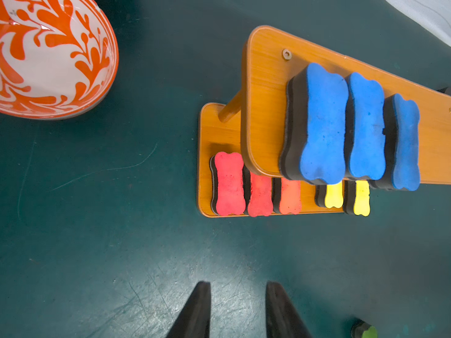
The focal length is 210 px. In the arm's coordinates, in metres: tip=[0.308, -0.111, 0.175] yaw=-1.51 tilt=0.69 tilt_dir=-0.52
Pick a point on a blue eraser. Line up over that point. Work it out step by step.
Blue eraser: pixel (366, 138)
Going straight down, the gripper lands at: (181, 236)
Error right in the image ≈ 0.096 m
Error up in the image ≈ 0.079 m
Image right, in the arm's axes = (cos(yaw), sin(yaw)) = (cos(-1.51), sin(-1.51)) = (0.061, -0.998)
Image up, in the arm's axes = (-sin(yaw), cos(yaw)) = (0.998, 0.061)
Move = error right × image right + error up × image up = 0.096 × (0.061, -0.998) + 0.079 × (0.998, 0.061) = (0.085, -0.091) m
Target = tip + move = (0.308, -0.111) + (0.085, -0.091) = (0.393, -0.202) m
Length of the move = √(0.085² + (-0.091)²) = 0.125 m
Lined up before the move (within 0.02 m)? 0.125 ≥ 0.02, so no
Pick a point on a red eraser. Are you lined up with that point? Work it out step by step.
Red eraser: pixel (227, 164)
Going straight down, the gripper lands at: (181, 236)
Error right in the image ≈ 0.046 m
Error up in the image ≈ 0.080 m
Image right, in the arm's axes = (cos(yaw), sin(yaw)) = (cos(-1.51), sin(-1.51)) = (0.061, -0.998)
Image up, in the arm's axes = (-sin(yaw), cos(yaw)) = (0.998, 0.061)
Move = error right × image right + error up × image up = 0.046 × (0.061, -0.998) + 0.080 × (0.998, 0.061) = (0.083, -0.041) m
Target = tip + move = (0.308, -0.111) + (0.083, -0.041) = (0.391, -0.152) m
Length of the move = √(0.083² + (-0.041)²) = 0.093 m
Lined up (within 0.02 m)? 0.093 ≥ 0.02, so no
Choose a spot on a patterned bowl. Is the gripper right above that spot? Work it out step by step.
Patterned bowl: pixel (32, 52)
Going straight down, the gripper lands at: (181, 236)
Error right in the image ≈ -0.138 m
Error up in the image ≈ 0.165 m
Image right, in the arm's axes = (cos(yaw), sin(yaw)) = (cos(-1.51), sin(-1.51)) = (0.061, -0.998)
Image up, in the arm's axes = (-sin(yaw), cos(yaw)) = (0.998, 0.061)
Move = error right × image right + error up × image up = -0.138 × (0.061, -0.998) + 0.165 × (0.998, 0.061) = (0.156, 0.148) m
Target = tip + move = (0.308, -0.111) + (0.156, 0.148) = (0.464, 0.037) m
Length of the move = √(0.156² + 0.148²) = 0.215 m
Lined up (within 0.02 m)? 0.215 ≥ 0.02, so no
